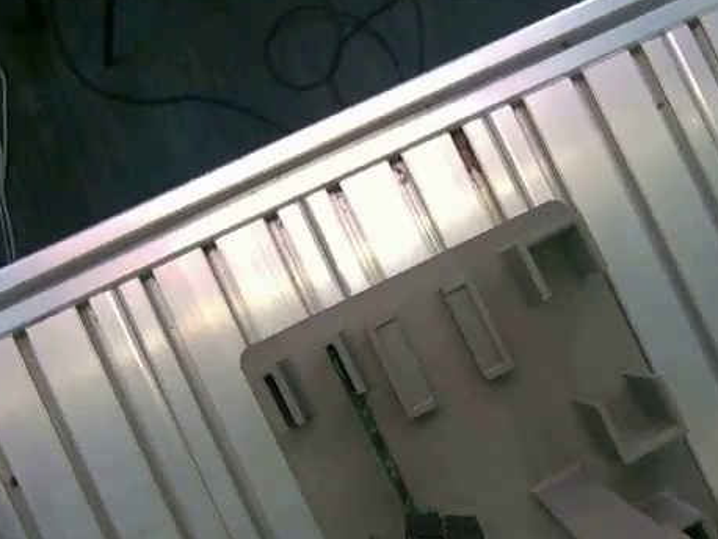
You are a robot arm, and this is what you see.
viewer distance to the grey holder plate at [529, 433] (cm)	34
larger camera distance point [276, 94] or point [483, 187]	point [276, 94]
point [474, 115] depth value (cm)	37
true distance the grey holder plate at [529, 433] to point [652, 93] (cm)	22
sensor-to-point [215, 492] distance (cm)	35
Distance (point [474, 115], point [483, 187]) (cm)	4
